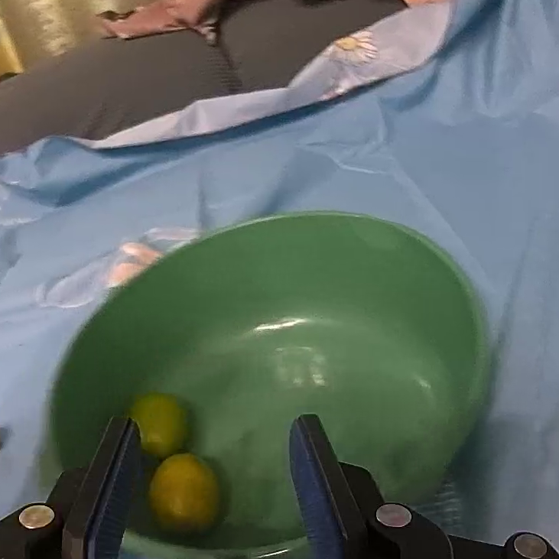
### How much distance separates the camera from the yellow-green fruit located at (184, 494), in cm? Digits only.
20.8

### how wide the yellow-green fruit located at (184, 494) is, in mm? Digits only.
34

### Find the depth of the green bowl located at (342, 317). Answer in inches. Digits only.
10.9

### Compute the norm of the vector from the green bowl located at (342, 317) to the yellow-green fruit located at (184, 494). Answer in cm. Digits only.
14.0

